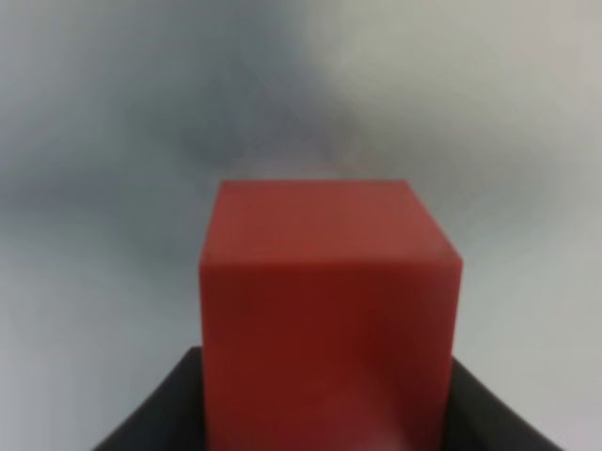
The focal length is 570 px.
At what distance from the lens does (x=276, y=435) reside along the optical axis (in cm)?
9.2

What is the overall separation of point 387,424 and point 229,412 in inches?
0.99

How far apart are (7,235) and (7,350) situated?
3.9cm

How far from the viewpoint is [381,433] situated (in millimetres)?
91

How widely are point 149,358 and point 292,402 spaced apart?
0.318 feet

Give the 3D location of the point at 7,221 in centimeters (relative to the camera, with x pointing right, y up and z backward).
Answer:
(-7.9, 0.2, -15.2)

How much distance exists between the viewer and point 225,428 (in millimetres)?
89

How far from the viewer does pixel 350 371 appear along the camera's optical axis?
0.290 ft

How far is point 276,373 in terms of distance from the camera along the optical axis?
3.45 inches

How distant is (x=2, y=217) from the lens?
0.15 meters

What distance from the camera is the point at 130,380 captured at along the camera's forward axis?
6.97 inches

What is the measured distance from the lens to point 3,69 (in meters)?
0.14

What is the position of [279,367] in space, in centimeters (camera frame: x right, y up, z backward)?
(-0.4, -2.1, -8.7)
